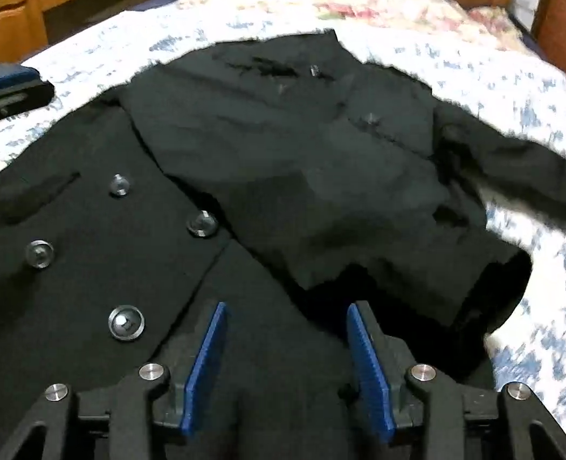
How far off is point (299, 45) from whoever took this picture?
48.8 cm.

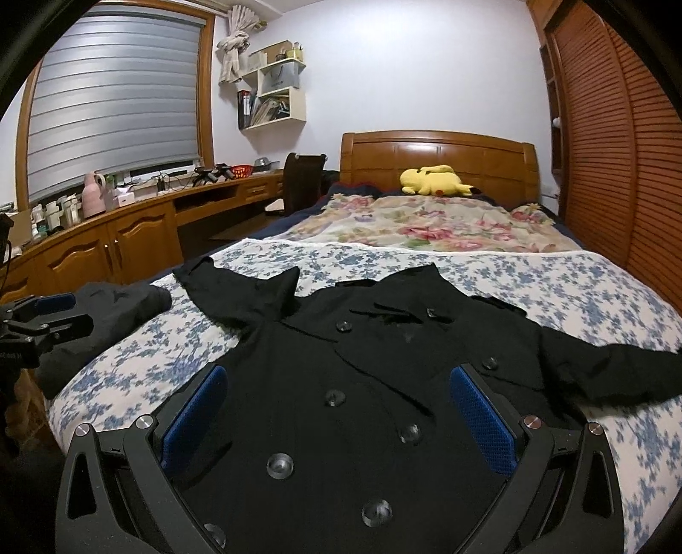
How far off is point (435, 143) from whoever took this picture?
146.6 cm.

